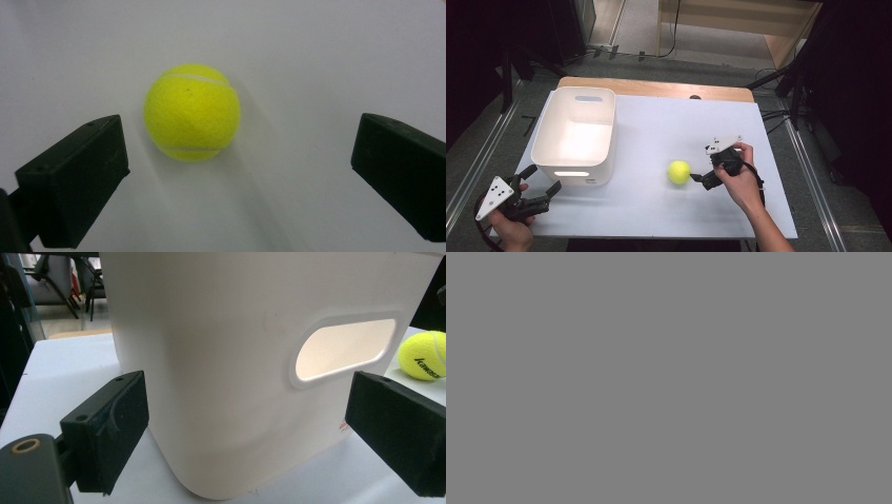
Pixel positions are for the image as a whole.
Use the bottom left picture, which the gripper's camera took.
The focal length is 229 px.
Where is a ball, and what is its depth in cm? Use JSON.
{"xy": [424, 356], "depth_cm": 29.3}
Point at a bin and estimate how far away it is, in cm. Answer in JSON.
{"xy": [253, 357], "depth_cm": 9.7}
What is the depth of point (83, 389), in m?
0.255
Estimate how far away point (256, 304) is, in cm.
8.6
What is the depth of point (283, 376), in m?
0.113
